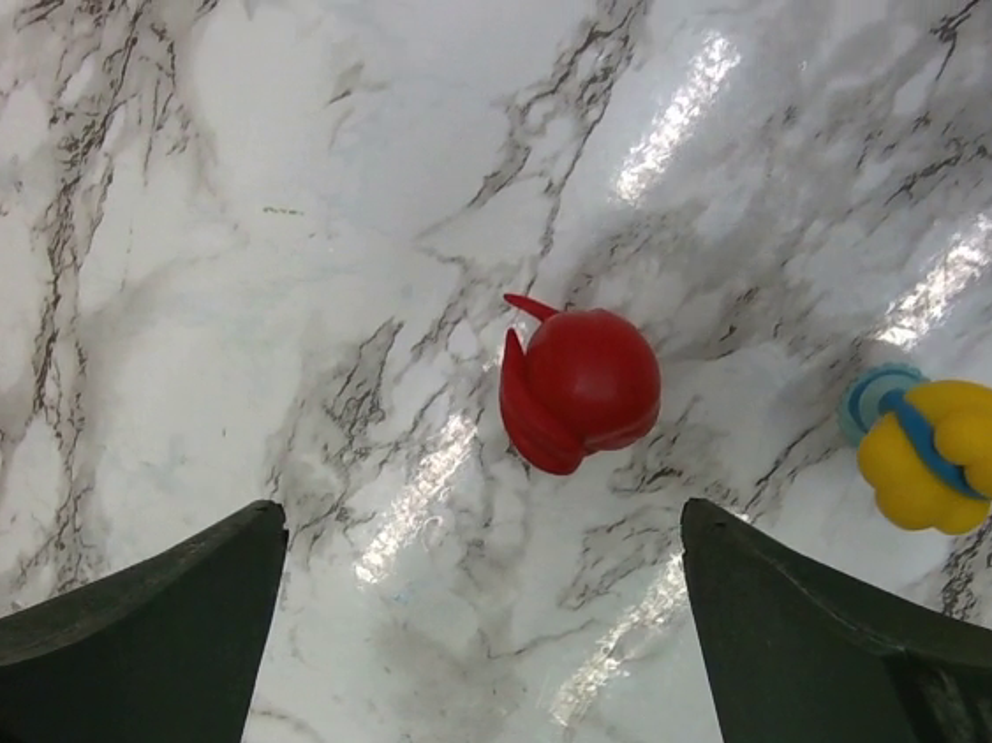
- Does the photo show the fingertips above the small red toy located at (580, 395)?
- No.
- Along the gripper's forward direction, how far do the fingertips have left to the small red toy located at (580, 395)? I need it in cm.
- Close to 1.8 cm.
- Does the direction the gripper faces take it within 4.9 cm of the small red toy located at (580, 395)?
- yes
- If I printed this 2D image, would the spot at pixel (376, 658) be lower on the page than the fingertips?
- Yes.
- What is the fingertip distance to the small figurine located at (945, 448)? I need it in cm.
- The small figurine located at (945, 448) is 9.2 cm away.
